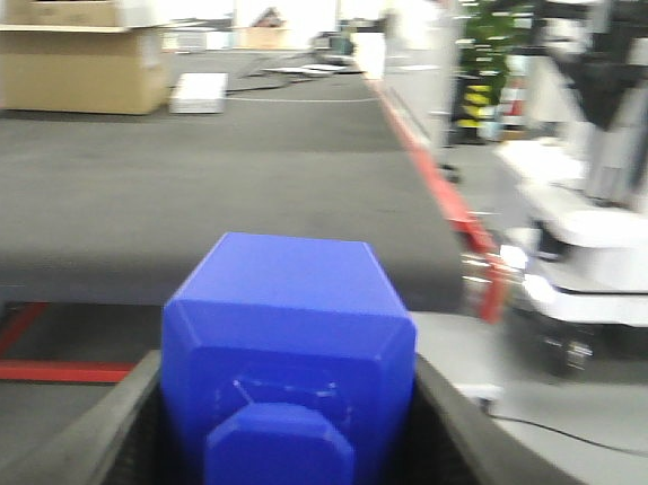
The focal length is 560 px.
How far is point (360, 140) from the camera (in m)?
1.439
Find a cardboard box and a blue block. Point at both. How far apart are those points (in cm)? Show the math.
Cardboard box: at (87, 70), depth ≈ 164.9 cm
Blue block: at (290, 320), depth ≈ 9.8 cm
Offset across the image ≈ 80.7 cm
Depth offset = 164.9 - 9.8 = 155.1 cm
Straight-line distance = √(offset across the image² + depth offset²) = √(80.7² + 155.1²) = 174.8 cm
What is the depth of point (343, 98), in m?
2.035
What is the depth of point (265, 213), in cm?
93.6
